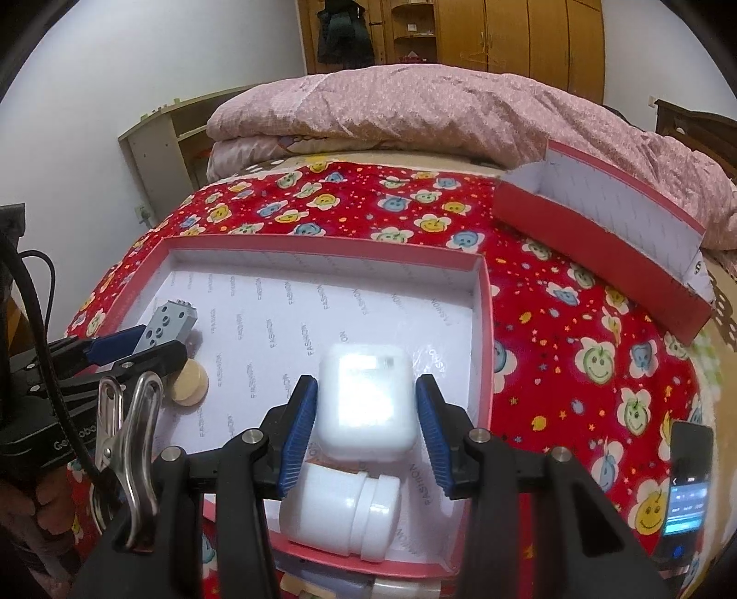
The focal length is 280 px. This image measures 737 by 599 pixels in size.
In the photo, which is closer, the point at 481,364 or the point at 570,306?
the point at 481,364

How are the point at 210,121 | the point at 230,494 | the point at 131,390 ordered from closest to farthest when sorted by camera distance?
the point at 230,494
the point at 131,390
the point at 210,121

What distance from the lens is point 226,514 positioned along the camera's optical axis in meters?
0.046

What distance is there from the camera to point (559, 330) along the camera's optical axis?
0.163 metres

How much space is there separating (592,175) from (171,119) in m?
1.395

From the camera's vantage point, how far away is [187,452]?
13.2 cm

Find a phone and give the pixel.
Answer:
(686, 479)

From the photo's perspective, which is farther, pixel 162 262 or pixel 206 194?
pixel 206 194

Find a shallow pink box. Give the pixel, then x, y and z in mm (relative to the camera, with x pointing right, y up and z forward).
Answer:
(484, 295), at (66, 8, 154)

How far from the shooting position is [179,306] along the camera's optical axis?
0.171 m

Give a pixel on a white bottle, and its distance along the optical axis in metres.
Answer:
(341,516), 0.082 metres

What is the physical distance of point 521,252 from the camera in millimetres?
248

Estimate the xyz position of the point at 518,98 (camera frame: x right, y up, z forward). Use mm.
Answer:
(318, 449, 415)

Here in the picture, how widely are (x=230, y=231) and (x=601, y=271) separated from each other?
413mm

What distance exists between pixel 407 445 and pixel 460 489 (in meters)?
0.042

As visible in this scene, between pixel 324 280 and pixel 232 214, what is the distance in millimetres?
240

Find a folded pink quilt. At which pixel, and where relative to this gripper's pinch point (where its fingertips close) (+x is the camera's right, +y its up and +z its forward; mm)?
(438, 111), offset (133, 422, 312)

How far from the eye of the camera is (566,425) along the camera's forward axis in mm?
123

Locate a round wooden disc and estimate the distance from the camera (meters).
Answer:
(189, 383), 0.147 meters

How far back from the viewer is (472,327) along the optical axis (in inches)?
6.68

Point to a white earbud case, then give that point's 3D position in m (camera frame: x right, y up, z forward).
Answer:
[366, 408], at (-0.001, -0.040, 0.110)

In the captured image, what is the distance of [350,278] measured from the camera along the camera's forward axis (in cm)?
20.1

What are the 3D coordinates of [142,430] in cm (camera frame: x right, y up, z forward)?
(-11.2, -5.9, 9.7)
